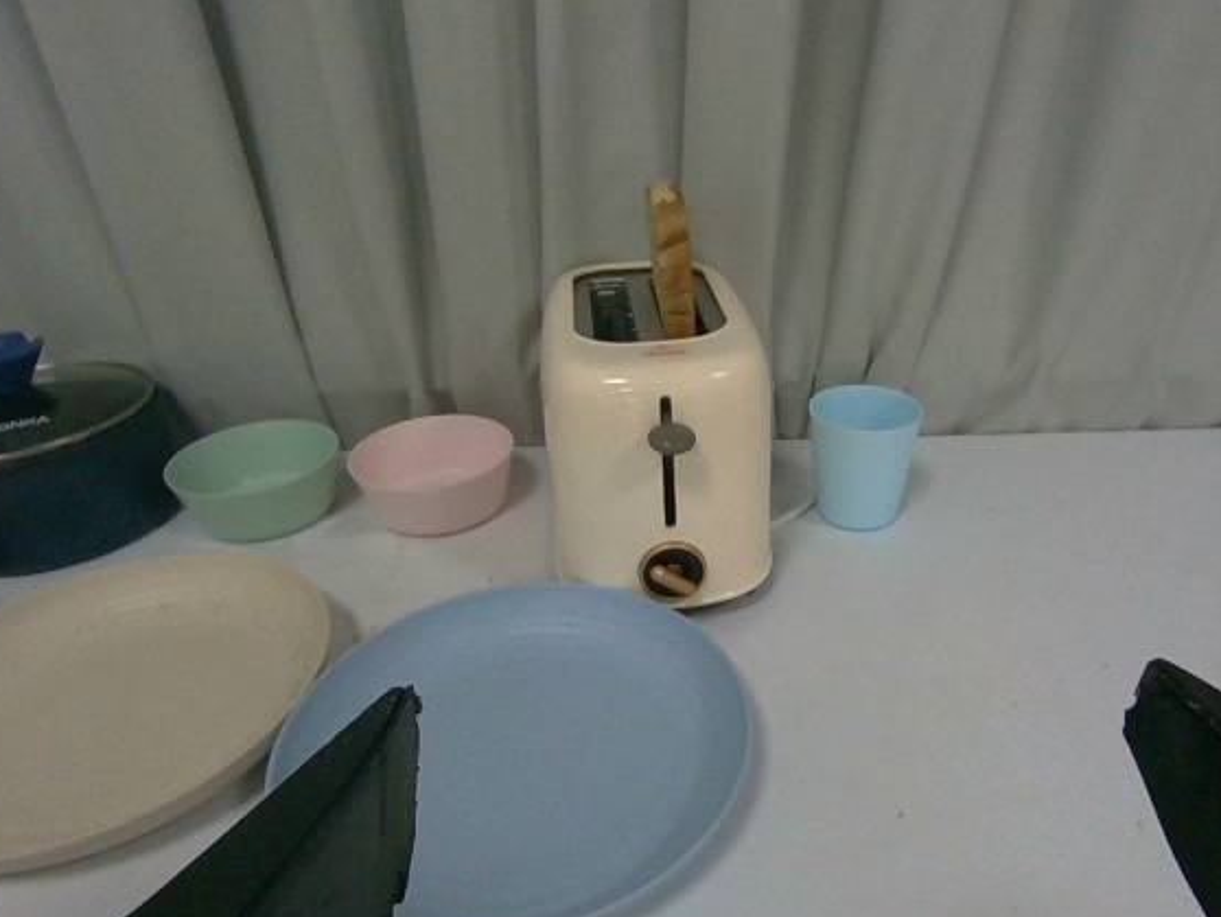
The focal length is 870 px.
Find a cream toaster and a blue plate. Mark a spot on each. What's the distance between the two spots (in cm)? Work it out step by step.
Cream toaster: at (659, 425), depth ≈ 45.4 cm
Blue plate: at (583, 716), depth ≈ 45.8 cm
Difference in the image plane ≈ 15.8 cm
Depth difference = 45.8 − 45.4 = 0.4 cm
Total distance = √(difference in the image plane² + depth difference²) = √(15.8² + 0.4²) = 15.8 cm
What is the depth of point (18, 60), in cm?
55.3
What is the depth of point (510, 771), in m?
0.427
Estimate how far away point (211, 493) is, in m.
0.642
